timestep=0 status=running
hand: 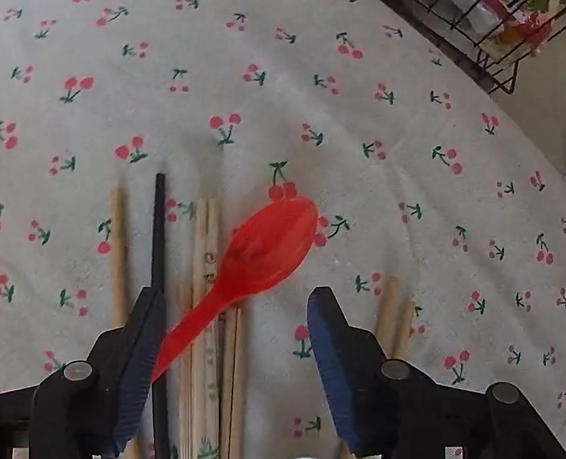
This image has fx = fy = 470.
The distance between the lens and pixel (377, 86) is 18.4 cm.
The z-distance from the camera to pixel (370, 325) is 16.1 cm.
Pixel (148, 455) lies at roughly 13.3 cm from the camera.
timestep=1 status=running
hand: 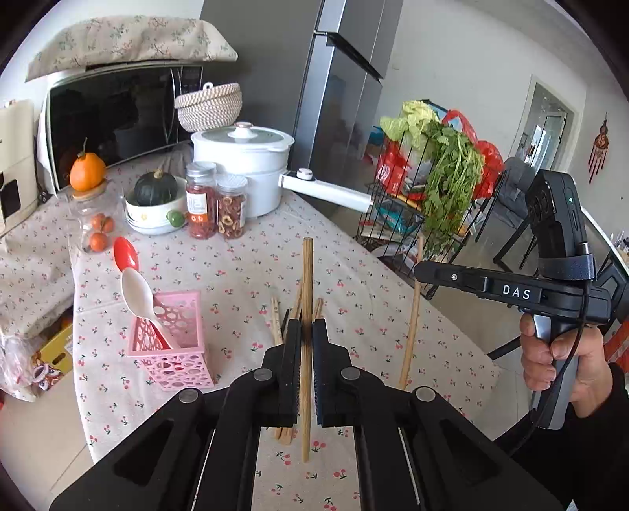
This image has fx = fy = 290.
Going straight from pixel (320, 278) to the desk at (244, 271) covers 14.0 cm.
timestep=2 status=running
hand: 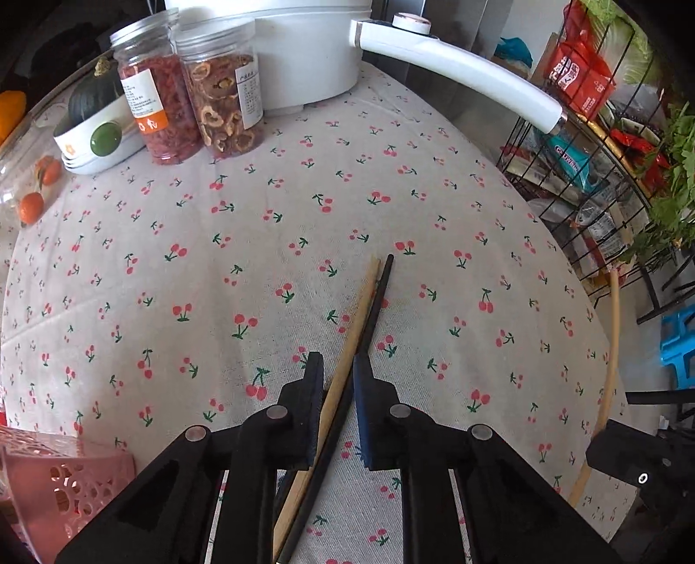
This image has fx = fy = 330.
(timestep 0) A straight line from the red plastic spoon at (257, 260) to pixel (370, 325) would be 5.7 cm long.
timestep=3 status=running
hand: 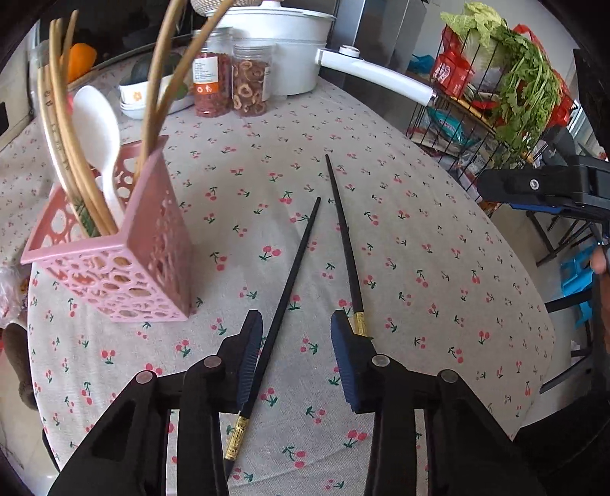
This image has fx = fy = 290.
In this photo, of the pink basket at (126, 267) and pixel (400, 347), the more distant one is pixel (400, 347).
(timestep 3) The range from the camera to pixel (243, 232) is 19.9 cm.
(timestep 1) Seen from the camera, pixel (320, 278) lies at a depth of 44.7 cm.
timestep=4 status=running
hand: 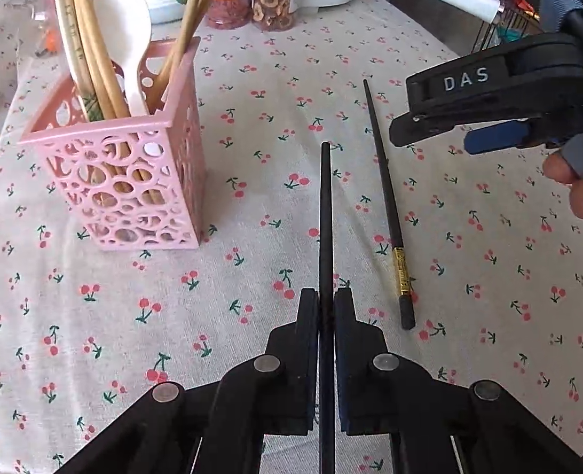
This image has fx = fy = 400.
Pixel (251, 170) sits 23.5 cm from the camera.
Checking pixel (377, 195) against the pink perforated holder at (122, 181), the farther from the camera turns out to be pixel (377, 195).
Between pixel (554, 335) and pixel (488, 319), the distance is 6.1 cm.
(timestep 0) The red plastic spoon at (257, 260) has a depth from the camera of 15.3 cm.
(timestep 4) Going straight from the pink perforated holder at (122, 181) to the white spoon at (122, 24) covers 8.5 cm.
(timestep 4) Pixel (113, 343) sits 16.3 cm from the camera.
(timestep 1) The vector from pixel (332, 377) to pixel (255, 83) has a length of 86.4 cm.
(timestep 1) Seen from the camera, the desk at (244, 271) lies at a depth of 42.2 cm.
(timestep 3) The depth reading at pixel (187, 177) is 22.6 cm.
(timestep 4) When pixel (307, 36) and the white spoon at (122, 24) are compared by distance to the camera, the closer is the white spoon at (122, 24).
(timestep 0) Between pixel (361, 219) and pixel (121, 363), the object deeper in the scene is pixel (361, 219).
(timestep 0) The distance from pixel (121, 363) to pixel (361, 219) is 12.3 cm.
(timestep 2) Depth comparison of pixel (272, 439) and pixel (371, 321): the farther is pixel (371, 321).
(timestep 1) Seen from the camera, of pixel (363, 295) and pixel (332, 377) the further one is pixel (363, 295).
